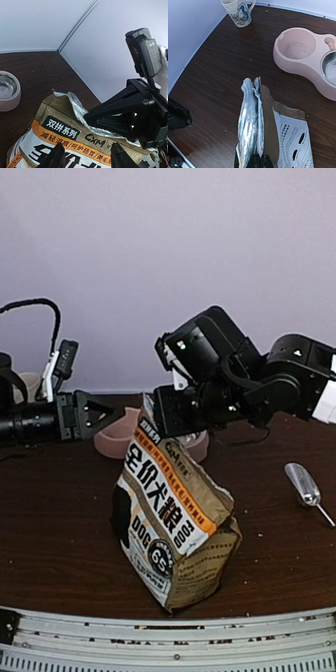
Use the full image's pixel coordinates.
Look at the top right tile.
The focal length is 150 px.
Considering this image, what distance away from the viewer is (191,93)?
526 millimetres

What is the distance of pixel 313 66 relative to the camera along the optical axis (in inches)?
14.57

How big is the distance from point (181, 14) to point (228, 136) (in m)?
0.519

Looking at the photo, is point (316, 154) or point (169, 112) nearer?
point (169, 112)

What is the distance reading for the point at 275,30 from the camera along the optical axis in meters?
0.532

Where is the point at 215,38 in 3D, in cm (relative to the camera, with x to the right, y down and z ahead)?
(-16.7, -20.6, 62.0)

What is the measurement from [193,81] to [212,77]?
9.1 cm

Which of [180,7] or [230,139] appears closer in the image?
[230,139]

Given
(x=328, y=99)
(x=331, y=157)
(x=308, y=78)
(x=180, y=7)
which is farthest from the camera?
(x=180, y=7)

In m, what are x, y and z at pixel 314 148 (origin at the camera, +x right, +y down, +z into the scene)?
(0.162, 0.168, 0.330)

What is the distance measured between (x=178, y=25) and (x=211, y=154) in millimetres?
519

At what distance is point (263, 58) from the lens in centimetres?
49.4

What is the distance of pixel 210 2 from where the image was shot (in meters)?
0.623

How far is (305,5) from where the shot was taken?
20.63 inches

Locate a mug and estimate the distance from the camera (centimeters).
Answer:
(237, 7), 49.3 centimeters

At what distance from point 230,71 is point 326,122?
354mm

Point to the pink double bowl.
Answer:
[303, 72]

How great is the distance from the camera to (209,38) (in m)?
0.631

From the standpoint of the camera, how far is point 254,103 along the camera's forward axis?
100 mm
